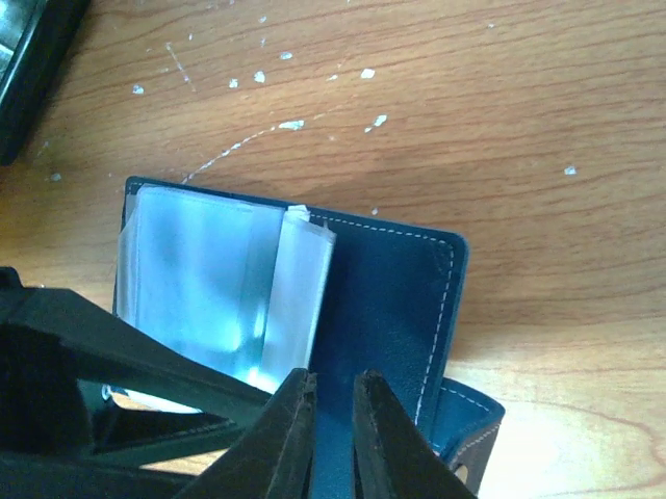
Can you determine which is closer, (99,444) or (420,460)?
(420,460)

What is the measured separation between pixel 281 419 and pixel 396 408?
0.020 metres

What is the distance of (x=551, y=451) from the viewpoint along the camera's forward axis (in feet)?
0.437

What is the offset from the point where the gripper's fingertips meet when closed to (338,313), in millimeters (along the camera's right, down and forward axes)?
(1, -10, 47)

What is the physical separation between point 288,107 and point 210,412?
0.113 metres

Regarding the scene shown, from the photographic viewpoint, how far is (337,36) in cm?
15.0

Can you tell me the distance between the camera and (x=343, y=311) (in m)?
0.141

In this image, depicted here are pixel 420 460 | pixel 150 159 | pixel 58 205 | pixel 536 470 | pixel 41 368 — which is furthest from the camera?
pixel 58 205

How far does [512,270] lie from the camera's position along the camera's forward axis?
0.439 ft

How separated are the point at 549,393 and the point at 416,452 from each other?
0.097m

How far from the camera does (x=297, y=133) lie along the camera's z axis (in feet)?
0.519

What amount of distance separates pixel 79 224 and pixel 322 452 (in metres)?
0.162

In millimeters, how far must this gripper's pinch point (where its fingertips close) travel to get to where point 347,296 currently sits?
48

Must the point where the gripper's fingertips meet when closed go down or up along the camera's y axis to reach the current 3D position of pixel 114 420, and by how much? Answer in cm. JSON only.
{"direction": "down", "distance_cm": 2.8}

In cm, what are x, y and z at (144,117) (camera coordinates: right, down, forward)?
(-8.6, -5.9, 18.5)

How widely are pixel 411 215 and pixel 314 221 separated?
0.035 metres

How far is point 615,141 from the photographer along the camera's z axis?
4.77 inches

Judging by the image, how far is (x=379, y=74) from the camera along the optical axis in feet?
0.477

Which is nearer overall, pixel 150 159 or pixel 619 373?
pixel 619 373

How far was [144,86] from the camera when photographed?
0.603 feet

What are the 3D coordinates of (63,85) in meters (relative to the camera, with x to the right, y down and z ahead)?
(-0.135, -0.081, 0.202)

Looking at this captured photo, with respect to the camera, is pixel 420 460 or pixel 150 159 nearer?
pixel 420 460

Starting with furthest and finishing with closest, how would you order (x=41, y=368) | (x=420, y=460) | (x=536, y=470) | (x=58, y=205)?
(x=58, y=205) > (x=536, y=470) > (x=41, y=368) > (x=420, y=460)

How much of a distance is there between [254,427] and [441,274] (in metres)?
0.074

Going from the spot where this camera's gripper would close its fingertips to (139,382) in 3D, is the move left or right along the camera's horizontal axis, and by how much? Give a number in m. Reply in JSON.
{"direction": "left", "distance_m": 0.057}

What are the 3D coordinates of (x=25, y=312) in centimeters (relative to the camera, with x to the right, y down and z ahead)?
(-8.4, 1.8, 11.0)

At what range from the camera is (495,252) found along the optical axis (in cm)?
13.5
